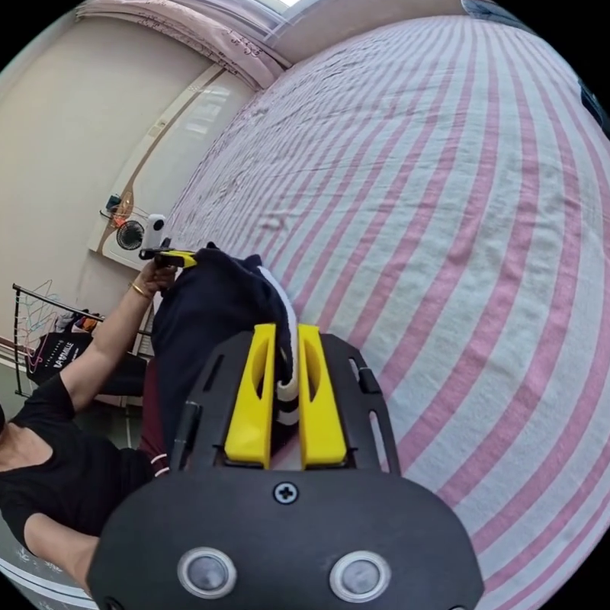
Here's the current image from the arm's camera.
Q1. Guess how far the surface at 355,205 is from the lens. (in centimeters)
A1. Depth: 21.7 centimeters.

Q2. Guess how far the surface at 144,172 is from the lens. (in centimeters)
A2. Depth: 130.6 centimeters.

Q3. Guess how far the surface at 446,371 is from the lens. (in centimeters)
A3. Depth: 11.1 centimeters.

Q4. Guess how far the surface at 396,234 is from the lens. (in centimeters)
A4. Depth: 17.1 centimeters.

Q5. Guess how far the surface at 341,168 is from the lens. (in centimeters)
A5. Depth: 26.0 centimeters.

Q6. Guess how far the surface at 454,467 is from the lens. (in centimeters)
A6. Depth: 8.2 centimeters.

